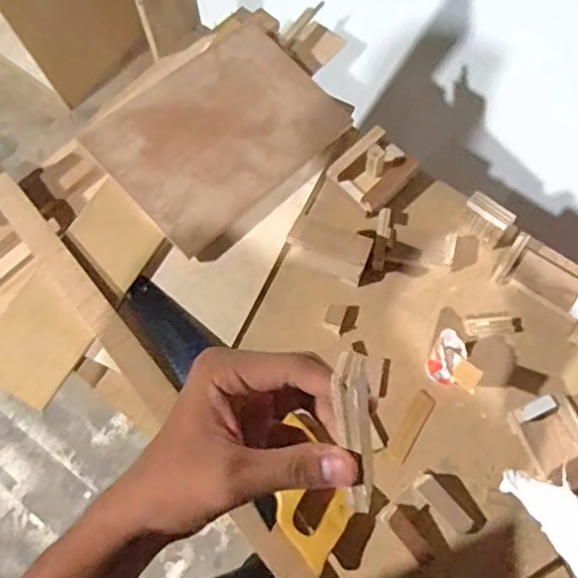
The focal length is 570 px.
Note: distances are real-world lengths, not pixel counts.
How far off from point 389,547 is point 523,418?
214mm

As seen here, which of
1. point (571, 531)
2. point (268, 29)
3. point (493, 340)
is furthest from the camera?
point (268, 29)

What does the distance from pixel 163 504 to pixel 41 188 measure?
637 millimetres

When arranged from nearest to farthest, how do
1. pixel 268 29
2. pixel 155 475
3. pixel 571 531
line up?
pixel 571 531 < pixel 155 475 < pixel 268 29

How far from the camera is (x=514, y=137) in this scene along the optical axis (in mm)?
1207

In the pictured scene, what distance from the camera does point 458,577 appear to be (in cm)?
64.8

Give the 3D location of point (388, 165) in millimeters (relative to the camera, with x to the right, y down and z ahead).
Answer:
(141, -176, 785)

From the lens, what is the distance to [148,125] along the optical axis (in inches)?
30.75

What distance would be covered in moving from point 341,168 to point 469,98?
0.58 m

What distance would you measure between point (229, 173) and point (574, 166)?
2.685 ft

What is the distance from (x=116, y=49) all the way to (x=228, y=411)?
5.304 ft

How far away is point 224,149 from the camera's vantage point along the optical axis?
768 mm

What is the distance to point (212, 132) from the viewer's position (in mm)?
772

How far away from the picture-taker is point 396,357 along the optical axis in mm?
734

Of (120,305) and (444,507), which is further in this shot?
(120,305)

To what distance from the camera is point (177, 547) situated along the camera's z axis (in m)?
1.39

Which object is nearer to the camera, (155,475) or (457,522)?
(155,475)

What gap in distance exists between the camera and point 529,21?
1.09m

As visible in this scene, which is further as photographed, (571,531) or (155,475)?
(155,475)

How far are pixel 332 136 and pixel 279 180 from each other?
10.4 cm

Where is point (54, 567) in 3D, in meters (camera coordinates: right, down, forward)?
(-0.124, 0.147, 0.316)

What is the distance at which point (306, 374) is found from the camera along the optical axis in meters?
0.31

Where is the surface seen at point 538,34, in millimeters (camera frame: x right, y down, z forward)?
(505, -516, 1095)
